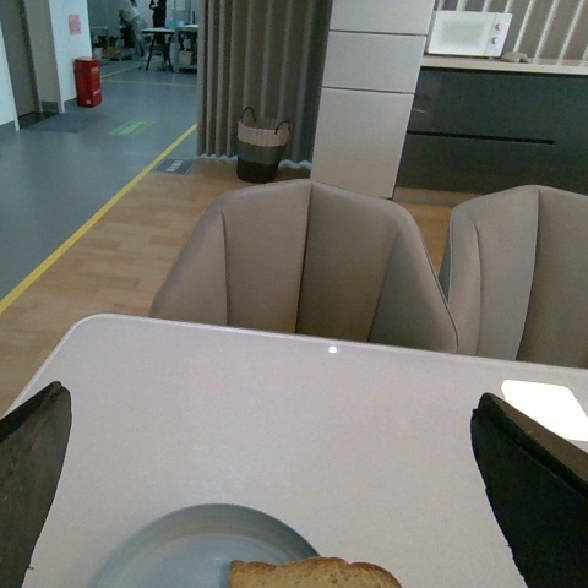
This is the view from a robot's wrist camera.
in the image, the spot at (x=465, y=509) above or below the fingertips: below
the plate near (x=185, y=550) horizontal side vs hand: left
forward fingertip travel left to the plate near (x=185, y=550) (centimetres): 19
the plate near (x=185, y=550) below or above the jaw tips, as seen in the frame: below
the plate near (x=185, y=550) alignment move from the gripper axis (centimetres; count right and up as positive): -4, -34
